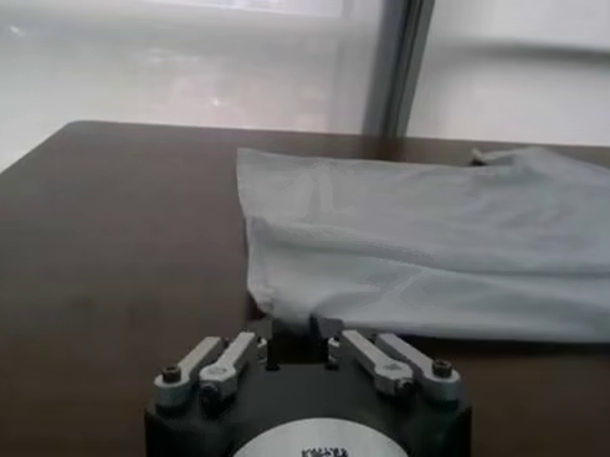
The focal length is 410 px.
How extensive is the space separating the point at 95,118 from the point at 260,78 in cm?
32.8

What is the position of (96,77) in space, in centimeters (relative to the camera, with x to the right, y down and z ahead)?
(-38.6, -27.8, 73.3)

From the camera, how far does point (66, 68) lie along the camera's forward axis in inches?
28.18

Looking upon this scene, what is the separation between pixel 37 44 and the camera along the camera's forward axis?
0.69 m

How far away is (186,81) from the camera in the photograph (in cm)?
76.5

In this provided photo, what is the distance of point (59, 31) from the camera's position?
0.69 m

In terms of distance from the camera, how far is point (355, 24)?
0.77 m

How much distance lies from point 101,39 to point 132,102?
4.58 inches

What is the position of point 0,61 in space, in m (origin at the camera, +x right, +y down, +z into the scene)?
(-0.541, -0.297, 0.691)

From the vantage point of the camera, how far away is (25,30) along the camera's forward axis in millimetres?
677

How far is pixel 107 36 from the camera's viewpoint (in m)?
0.71

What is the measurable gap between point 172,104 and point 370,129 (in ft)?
1.34

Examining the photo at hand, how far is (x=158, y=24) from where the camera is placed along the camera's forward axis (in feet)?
2.33
